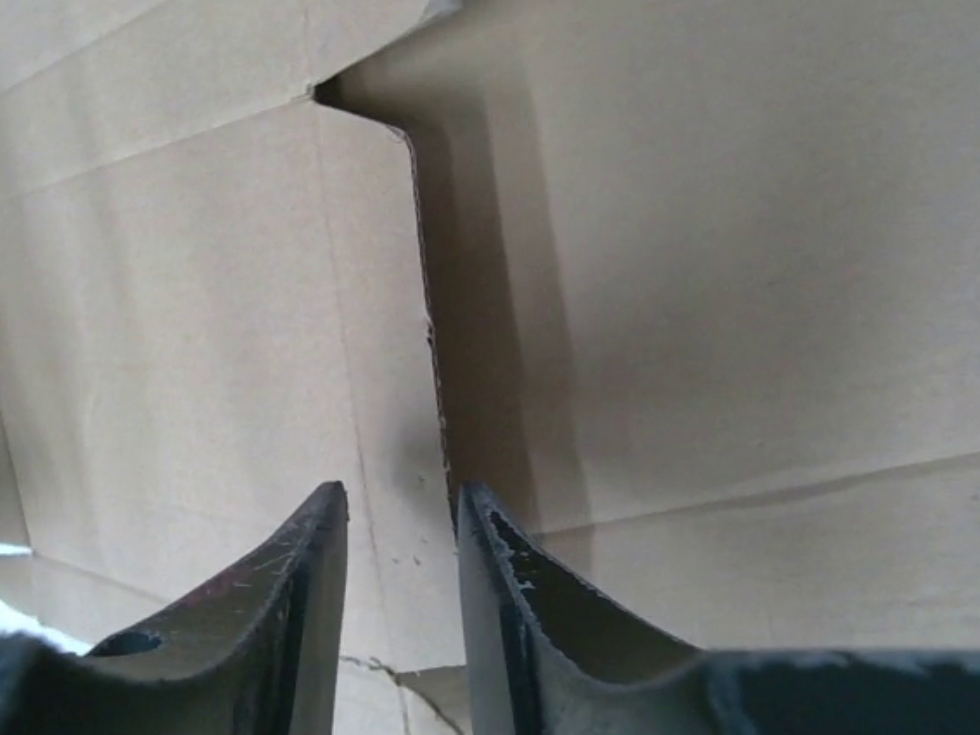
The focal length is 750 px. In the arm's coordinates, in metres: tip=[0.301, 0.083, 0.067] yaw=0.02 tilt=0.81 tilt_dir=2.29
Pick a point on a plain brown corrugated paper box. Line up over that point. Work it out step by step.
Plain brown corrugated paper box: pixel (785, 184)
Spot straight below the gripper: (449, 468)
Offset right in the picture ~ 0.060 m
Offset up in the picture ~ 0.060 m
Picture right, in the arm's axes = (cos(yaw), sin(yaw)) = (cos(0.02), sin(0.02)) = (1.000, 0.020)
Picture up, in the arm's axes = (-sin(yaw), cos(yaw)) = (-0.020, 1.000)
Move = offset right * picture right + offset up * picture up = 0.060 * (1.000, 0.020) + 0.060 * (-0.020, 1.000) = (0.059, 0.061) m
Target = tip + move = (0.301, 0.083) + (0.059, 0.061) = (0.360, 0.144) m
Distance to move = sqrt(0.059**2 + 0.061**2) = 0.085 m
Lined up to begin with (within 0.02 m)? 0.085 >= 0.02, so no
